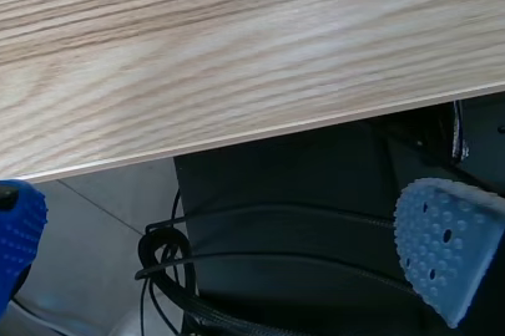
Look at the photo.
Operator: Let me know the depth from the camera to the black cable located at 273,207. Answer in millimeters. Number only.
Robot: 364
